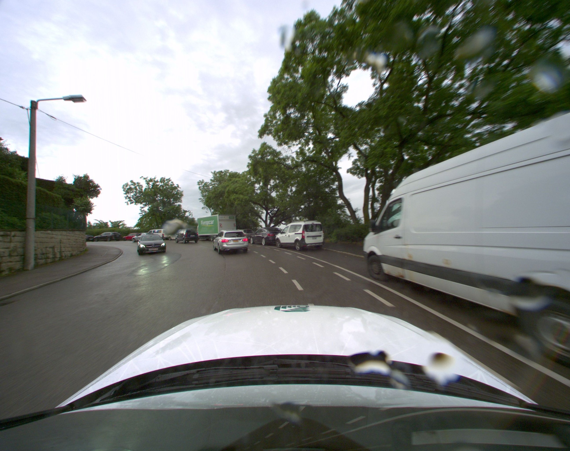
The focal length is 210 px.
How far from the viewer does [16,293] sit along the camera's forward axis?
647 cm

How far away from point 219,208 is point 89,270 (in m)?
22.6

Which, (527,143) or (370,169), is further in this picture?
(370,169)

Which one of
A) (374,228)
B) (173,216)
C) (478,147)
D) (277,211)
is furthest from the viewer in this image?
(173,216)

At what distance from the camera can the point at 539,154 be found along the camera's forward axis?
92.7 inches

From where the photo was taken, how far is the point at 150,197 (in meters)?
43.4

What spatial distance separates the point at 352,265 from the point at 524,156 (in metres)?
5.93

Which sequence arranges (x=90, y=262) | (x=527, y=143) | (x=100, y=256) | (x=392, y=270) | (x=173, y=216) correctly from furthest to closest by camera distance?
(x=173, y=216), (x=100, y=256), (x=90, y=262), (x=392, y=270), (x=527, y=143)

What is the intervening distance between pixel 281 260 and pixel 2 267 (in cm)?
1123

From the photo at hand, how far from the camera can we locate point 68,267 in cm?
1066

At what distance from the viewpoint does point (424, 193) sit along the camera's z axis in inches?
159

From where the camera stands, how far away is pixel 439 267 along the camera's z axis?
11.9ft

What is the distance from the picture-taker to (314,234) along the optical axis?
13.0m

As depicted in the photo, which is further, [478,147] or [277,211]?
[277,211]

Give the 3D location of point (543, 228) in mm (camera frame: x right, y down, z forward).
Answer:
(2761, 51, 2309)

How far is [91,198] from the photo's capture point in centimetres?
1710

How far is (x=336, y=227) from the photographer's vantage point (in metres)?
18.1

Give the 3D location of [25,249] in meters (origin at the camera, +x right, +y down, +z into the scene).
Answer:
(-12.10, 1.16, 9.79)

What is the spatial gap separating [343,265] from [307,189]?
1228 centimetres

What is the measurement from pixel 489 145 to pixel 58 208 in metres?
21.2

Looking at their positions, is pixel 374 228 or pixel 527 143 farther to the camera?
pixel 374 228

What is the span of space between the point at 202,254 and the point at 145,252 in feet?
18.2

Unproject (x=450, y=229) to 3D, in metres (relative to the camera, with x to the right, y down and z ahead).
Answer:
(2.60, 0.08, 3.43)
